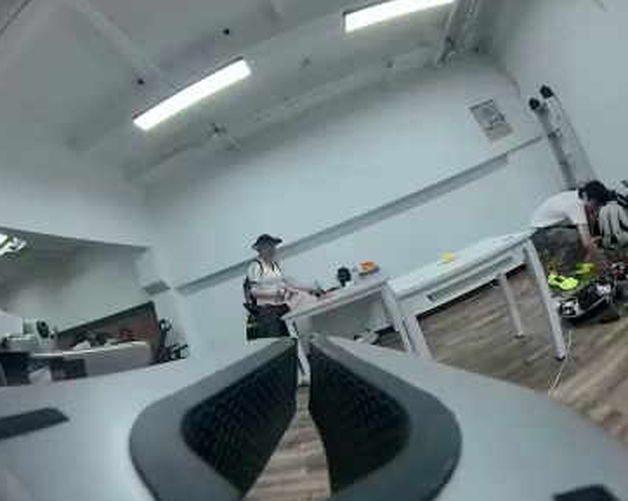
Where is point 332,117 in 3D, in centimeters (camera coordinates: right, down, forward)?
(26.4, -179.5, 323.9)

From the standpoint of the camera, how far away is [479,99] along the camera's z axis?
2932 millimetres

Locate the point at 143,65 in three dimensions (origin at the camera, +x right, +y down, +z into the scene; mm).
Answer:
(-1585, -1670, 1754)

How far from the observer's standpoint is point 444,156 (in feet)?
9.915

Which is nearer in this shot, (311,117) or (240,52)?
(240,52)

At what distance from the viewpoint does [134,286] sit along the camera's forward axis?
3662mm

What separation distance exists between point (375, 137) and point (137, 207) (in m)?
3.486

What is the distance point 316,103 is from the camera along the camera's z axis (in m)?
3.206

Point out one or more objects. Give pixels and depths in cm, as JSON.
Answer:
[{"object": "table", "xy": [483, 262], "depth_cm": 125.8}]

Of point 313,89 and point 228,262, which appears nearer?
point 313,89

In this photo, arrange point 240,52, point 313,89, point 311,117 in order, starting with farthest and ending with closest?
point 311,117, point 313,89, point 240,52

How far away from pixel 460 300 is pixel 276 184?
277.3 cm

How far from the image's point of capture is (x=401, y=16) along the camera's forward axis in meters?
2.295

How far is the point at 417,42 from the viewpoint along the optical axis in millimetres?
2629

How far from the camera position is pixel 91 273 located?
3824mm

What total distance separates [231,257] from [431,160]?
2.896 meters

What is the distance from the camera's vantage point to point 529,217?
2.921m

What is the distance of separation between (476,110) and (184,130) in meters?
3.998
